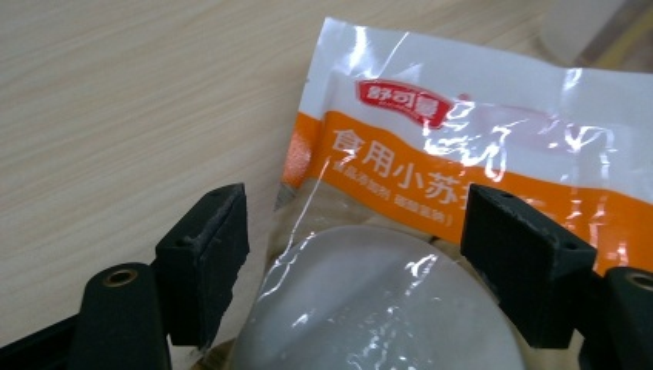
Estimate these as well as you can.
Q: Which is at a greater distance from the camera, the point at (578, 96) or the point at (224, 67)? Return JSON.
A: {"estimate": "point at (224, 67)"}
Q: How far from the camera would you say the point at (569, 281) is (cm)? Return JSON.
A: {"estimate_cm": 6.9}
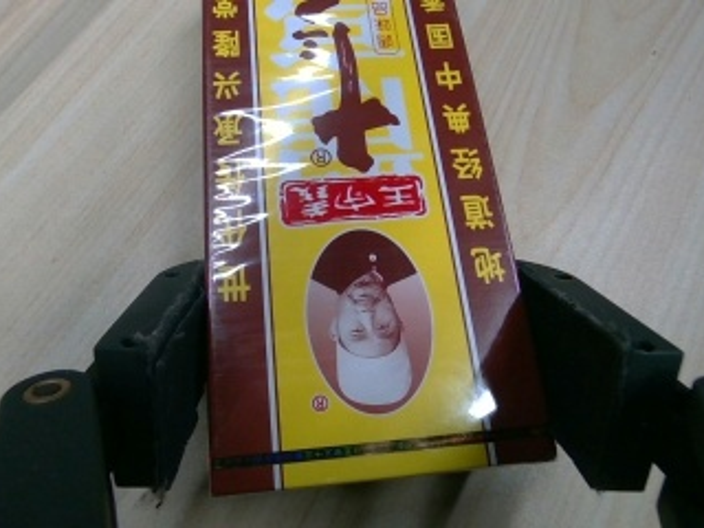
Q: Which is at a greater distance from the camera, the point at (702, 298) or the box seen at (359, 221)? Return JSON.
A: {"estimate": "point at (702, 298)"}
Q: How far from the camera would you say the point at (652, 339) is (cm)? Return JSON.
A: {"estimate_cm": 6.6}
